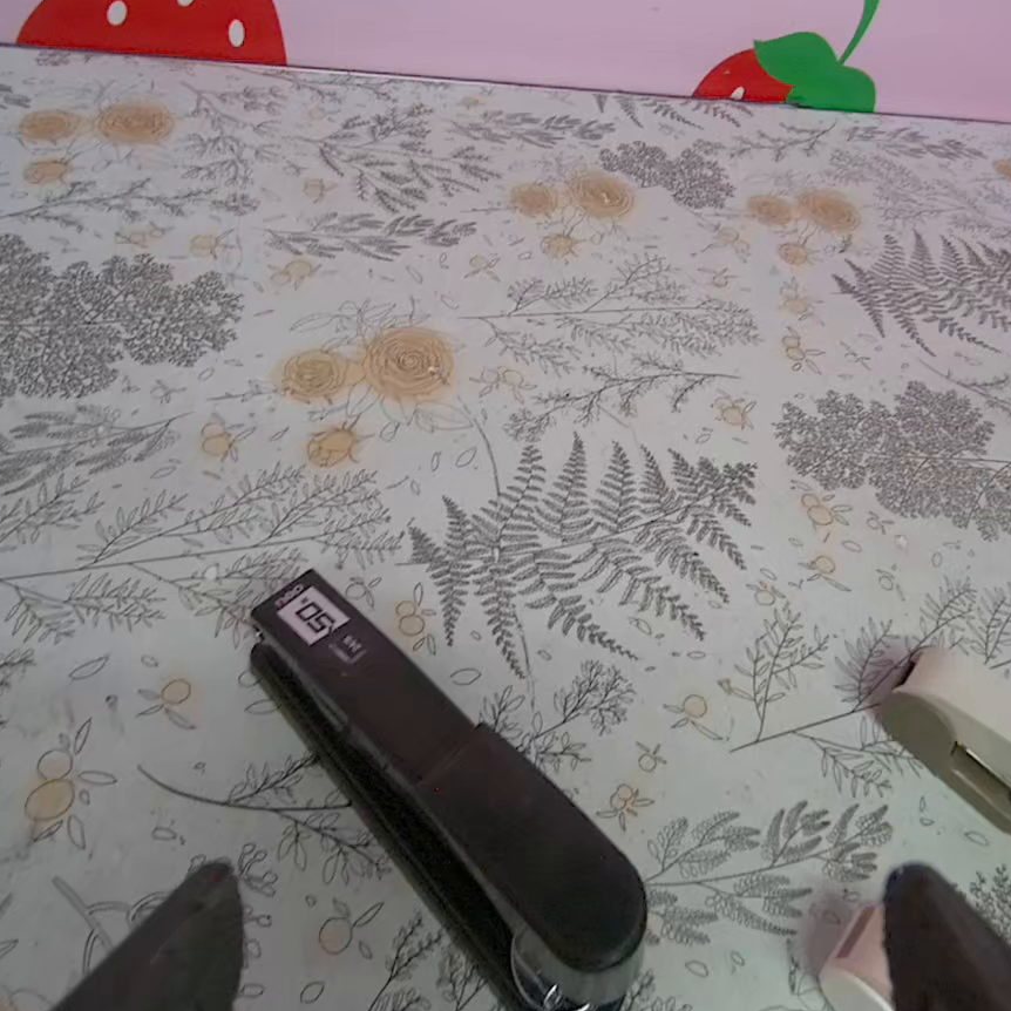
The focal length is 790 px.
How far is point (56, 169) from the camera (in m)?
0.401
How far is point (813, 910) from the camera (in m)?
0.252
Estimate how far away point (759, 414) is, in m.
0.380
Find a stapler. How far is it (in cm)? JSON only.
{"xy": [502, 854], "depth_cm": 19.4}
